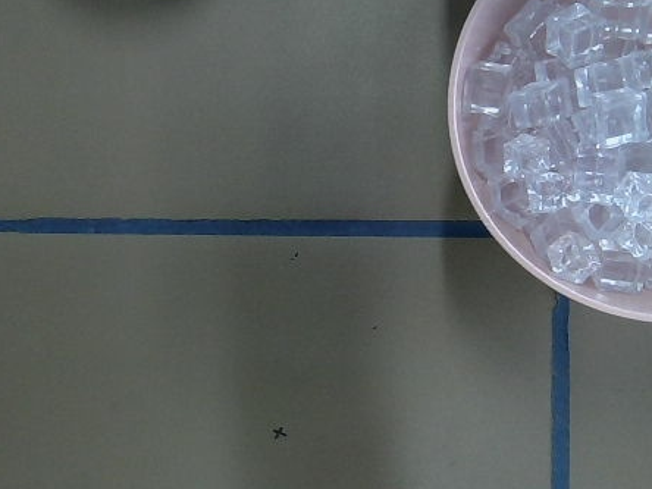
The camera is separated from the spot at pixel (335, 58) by 0.422 metres.
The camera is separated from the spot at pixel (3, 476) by 0.435 metres.
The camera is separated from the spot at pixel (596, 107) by 0.335 metres.
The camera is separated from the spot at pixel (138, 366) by 0.428 metres.
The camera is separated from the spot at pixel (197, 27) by 0.435 metres.
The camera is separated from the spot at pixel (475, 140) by 0.351 metres.
